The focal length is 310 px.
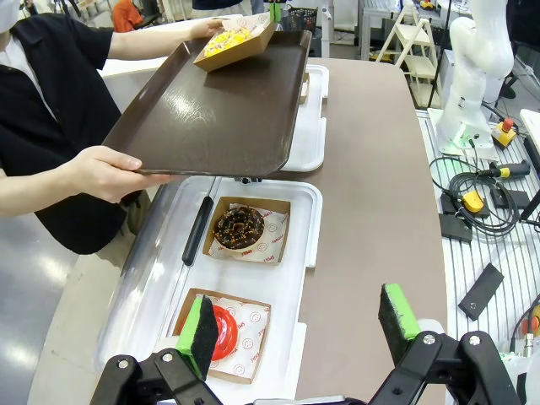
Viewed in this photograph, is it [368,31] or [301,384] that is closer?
[301,384]

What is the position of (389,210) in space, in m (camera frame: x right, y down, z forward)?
(0.241, 0.008, 0.583)

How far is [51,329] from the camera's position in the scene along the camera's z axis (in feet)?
4.361

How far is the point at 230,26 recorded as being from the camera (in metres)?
0.527

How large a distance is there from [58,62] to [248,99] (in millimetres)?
420

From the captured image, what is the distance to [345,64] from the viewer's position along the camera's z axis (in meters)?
0.930

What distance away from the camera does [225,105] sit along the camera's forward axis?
0.448 meters

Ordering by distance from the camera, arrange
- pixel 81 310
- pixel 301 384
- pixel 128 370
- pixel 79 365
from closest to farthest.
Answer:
pixel 128 370
pixel 301 384
pixel 79 365
pixel 81 310

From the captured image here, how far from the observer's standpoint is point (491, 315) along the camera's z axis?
1.806 ft

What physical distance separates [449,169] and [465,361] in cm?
88.6

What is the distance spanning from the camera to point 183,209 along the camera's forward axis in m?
0.613

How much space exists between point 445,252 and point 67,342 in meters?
1.761

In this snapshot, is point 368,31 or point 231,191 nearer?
point 231,191

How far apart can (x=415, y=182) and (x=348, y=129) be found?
0.714 feet

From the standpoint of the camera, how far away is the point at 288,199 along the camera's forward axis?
23.72 inches

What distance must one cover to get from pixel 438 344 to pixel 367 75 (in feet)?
3.122

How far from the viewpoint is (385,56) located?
83.77 inches

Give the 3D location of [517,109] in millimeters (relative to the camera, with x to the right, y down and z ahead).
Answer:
(2285, -895, 2045)

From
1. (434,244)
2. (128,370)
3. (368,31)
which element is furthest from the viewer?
(368,31)

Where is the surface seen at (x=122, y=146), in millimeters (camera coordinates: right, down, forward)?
(-230, -94, 438)

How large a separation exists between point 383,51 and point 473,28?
1.483m

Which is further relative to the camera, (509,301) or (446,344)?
(509,301)

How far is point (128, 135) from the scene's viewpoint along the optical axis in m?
0.448
